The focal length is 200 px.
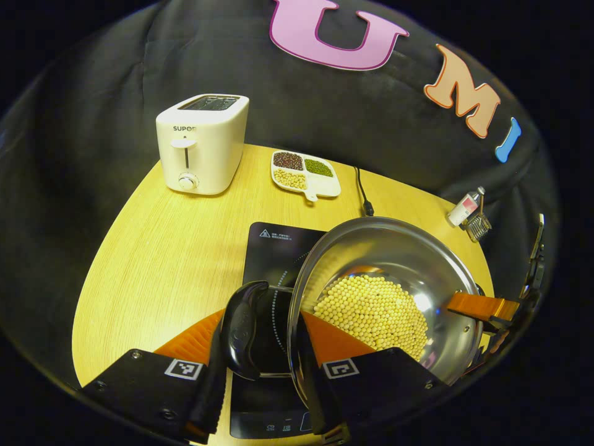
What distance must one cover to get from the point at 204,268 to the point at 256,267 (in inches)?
3.08

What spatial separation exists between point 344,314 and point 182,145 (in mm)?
312

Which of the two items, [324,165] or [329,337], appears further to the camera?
[324,165]

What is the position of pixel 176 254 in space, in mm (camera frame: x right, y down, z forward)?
(-162, 48, 227)

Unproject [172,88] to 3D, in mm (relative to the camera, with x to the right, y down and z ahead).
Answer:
(-258, -353, 278)

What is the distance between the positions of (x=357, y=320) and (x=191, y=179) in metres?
0.317

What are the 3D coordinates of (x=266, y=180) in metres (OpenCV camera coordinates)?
(-0.058, -0.097, 0.384)

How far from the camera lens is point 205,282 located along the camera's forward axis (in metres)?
0.216

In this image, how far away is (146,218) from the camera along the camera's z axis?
246 millimetres

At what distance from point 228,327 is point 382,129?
54.8 centimetres

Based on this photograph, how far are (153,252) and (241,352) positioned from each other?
0.216m

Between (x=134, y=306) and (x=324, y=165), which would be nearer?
(x=134, y=306)

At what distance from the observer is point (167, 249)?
0.744ft

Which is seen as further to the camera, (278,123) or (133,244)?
(278,123)

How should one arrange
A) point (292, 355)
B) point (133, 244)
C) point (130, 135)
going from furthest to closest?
point (130, 135), point (133, 244), point (292, 355)

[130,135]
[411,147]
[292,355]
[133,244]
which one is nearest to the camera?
[292,355]

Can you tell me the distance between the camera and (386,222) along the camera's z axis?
0.197m

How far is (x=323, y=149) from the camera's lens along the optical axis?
48.6 cm

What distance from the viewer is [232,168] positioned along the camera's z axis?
33.1 cm

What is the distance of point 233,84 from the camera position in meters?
0.316

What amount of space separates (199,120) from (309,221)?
0.822 ft

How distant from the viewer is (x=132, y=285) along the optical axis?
17.4cm

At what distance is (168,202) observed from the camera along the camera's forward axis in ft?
0.921
